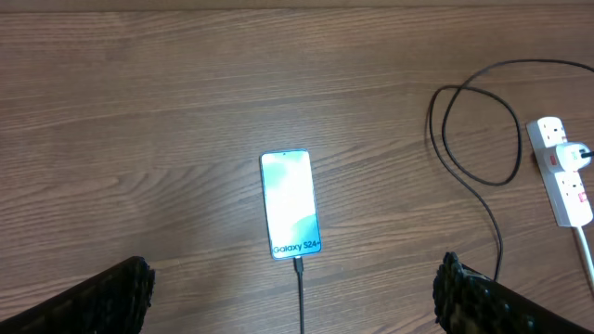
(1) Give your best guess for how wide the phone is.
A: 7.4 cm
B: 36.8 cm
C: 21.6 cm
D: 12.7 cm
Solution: A
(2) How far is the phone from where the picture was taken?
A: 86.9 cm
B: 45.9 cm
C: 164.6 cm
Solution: B
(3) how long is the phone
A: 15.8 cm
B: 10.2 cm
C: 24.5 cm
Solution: A
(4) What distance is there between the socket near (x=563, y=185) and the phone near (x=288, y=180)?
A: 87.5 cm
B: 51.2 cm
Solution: B
